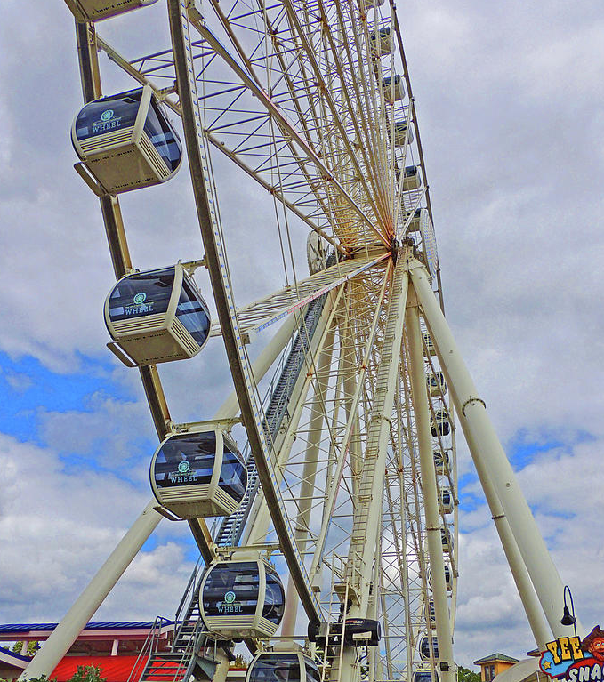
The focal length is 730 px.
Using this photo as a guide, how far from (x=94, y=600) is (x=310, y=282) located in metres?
8.70

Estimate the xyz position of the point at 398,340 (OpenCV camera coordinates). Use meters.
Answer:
(2.30, -0.02, 17.14)

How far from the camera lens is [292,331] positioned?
728 inches

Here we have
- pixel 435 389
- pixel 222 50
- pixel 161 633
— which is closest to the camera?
pixel 222 50

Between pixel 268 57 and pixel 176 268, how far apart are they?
16.5 ft

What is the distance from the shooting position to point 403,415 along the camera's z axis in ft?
75.4

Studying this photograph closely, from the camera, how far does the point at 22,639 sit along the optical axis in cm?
2095

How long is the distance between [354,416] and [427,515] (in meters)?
7.16

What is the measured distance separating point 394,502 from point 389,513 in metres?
0.40

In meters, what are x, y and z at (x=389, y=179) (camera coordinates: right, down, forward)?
(2.29, -4.25, 19.14)

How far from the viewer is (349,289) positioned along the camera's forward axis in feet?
67.8

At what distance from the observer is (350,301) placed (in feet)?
67.0

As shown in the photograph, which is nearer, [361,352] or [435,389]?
[361,352]

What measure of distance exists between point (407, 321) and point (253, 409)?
11914mm

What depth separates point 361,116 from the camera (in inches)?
611

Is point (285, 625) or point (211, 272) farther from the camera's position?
point (285, 625)

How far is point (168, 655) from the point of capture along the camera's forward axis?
12.5 metres

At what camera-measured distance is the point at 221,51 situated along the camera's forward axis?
36.7ft

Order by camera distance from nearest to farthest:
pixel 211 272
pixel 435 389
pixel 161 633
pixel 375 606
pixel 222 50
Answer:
1. pixel 211 272
2. pixel 222 50
3. pixel 375 606
4. pixel 161 633
5. pixel 435 389

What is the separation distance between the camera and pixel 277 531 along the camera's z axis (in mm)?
10827

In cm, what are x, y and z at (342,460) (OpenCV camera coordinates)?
(77, 229, 1389)

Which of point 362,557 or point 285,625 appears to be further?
point 285,625

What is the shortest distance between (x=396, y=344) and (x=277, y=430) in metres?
3.38
